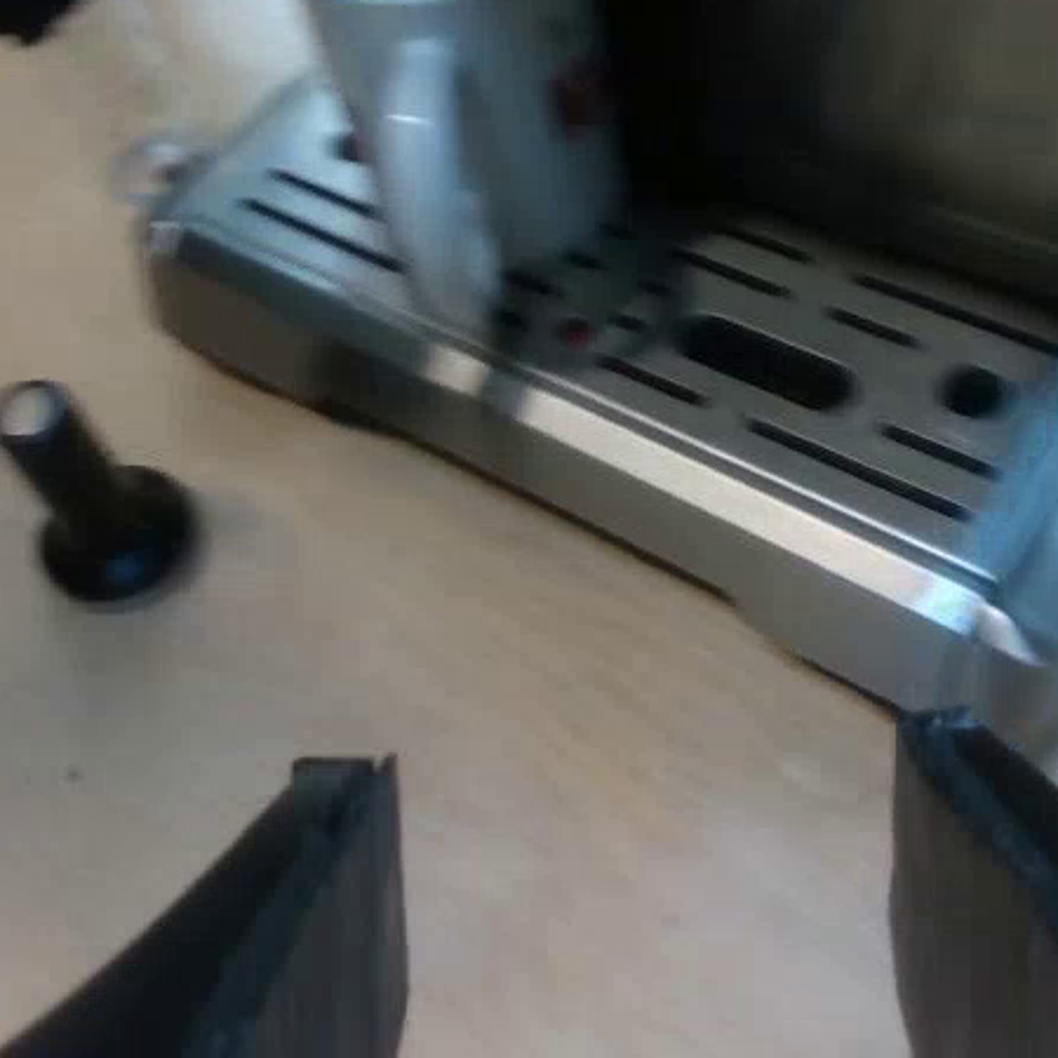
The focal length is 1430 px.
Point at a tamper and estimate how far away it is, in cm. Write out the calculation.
Location: (88, 506)
Edges: (55, 384), (144, 594)
Apparent size = √((144 − 55)² + (594 − 384)²) = 228 px
Real size ≈ 7.1 cm
Depth = focal length × real size ÷ apparent size = 1430 × 7.1 ÷ 228 = 44.5 cm
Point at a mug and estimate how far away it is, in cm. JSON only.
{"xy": [469, 118], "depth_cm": 39.7}
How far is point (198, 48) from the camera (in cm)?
60.4
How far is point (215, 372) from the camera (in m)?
0.496
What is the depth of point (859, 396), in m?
0.393
